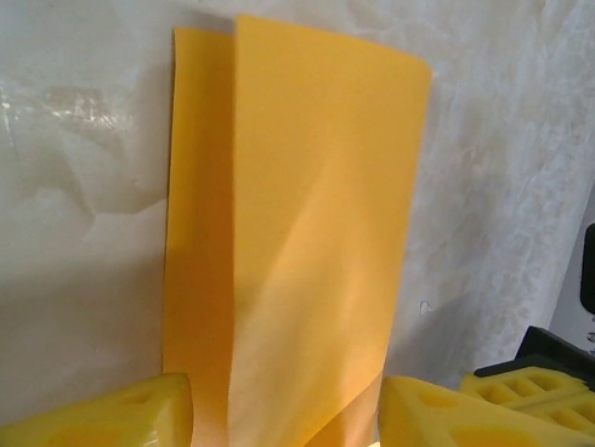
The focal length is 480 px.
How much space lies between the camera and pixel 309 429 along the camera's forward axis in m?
0.138

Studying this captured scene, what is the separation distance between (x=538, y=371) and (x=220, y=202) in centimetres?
16.2

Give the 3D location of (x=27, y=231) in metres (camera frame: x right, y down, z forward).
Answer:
(-0.040, 0.001, 0.069)

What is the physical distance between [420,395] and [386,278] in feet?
0.274

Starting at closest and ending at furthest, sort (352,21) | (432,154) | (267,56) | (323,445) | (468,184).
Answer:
1. (267,56)
2. (352,21)
3. (323,445)
4. (432,154)
5. (468,184)

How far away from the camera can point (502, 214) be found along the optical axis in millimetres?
274

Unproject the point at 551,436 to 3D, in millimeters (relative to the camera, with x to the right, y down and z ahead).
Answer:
(36, 30, 68)

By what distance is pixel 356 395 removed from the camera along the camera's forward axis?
16.5 cm

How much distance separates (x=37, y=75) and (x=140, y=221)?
2.9cm

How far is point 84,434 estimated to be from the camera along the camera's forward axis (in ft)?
0.233

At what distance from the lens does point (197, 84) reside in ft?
0.277

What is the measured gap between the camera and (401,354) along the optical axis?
20.6 cm

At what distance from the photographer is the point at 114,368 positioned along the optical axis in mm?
88

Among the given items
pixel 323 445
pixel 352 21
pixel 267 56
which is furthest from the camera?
pixel 323 445

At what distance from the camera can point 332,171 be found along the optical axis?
11.7cm

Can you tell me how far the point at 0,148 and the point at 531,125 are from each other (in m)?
0.275

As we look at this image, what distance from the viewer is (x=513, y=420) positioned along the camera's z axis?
0.240 ft

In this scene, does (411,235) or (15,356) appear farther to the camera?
(411,235)

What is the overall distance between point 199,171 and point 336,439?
110 millimetres

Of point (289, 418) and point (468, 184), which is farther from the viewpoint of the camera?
point (468, 184)

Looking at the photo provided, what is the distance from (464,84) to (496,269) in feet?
0.502

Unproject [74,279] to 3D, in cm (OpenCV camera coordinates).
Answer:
(-3.7, 0.9, 7.7)

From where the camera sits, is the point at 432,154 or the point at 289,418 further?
the point at 432,154
